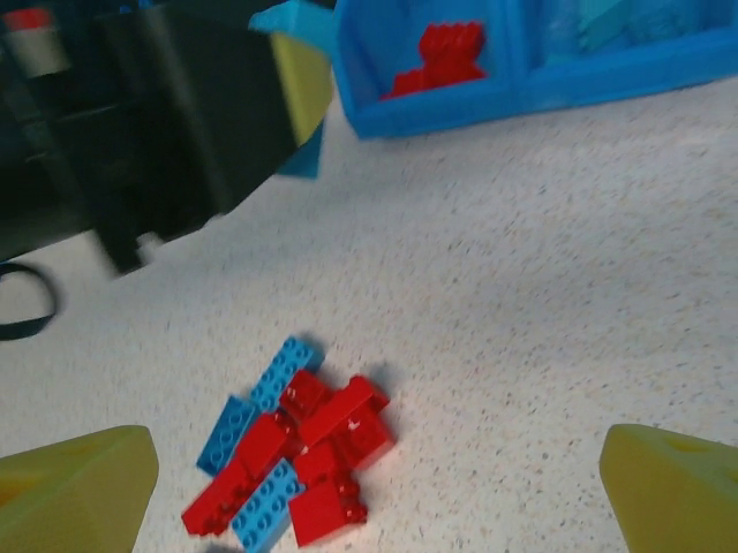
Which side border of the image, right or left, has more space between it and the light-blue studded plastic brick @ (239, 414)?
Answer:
right
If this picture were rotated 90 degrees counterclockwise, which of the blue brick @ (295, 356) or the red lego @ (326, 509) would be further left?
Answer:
the blue brick
